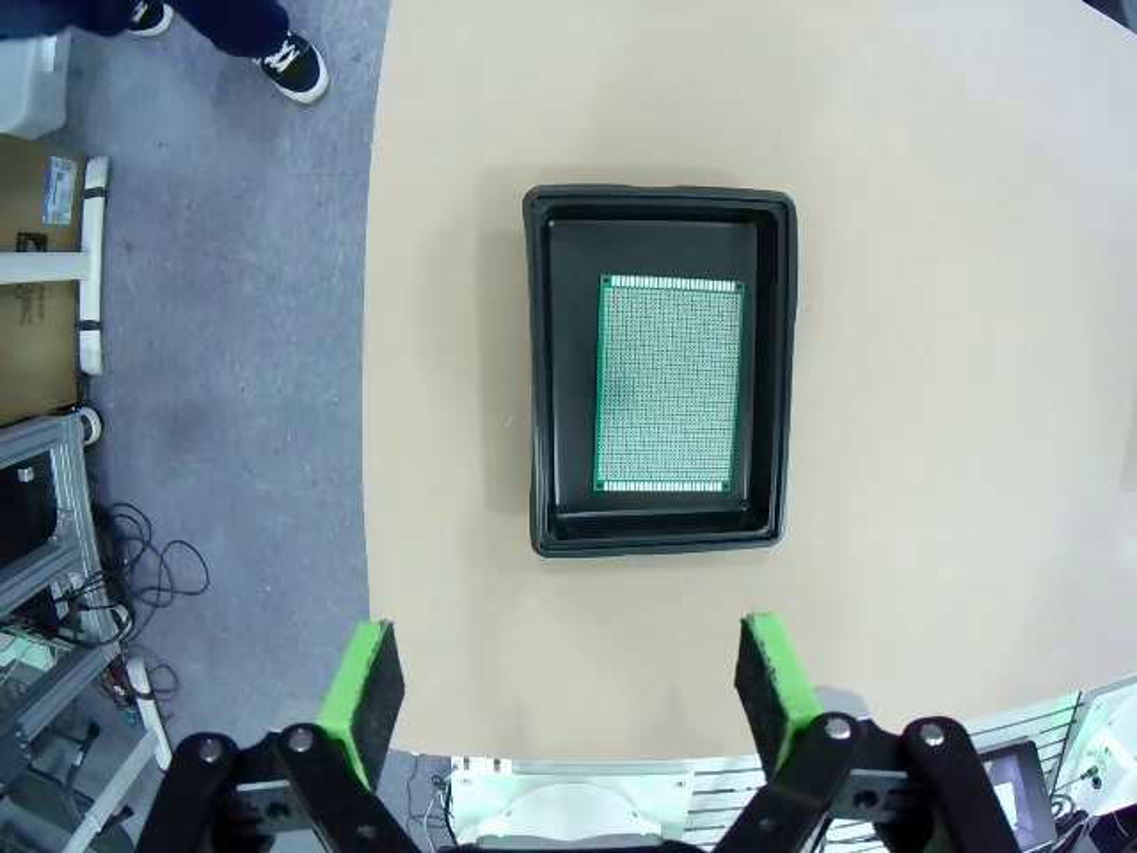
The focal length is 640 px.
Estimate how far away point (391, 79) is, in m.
0.31
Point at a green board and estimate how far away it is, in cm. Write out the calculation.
Position in the image: (668, 356)
Edges: (664, 491), (672, 278)
Size in the image = sqrt((672 - 664)**2 + (491 - 278)**2) = 213 px
Physical size ~ 11.9 cm
Distance from the camera = focal length * physical size / size in the image = 640 * 11.9 / 213 = 35.8 cm
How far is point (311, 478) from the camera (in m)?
1.25
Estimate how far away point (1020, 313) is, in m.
0.35
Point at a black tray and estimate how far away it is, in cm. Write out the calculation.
Position in the image: (587, 231)
Edges: (659, 189), (659, 551)
Size in the image = 551 - 189 = 362 px
Physical size ~ 18.9 cm
Distance from the camera = focal length * physical size / size in the image = 640 * 18.9 / 362 = 33.4 cm
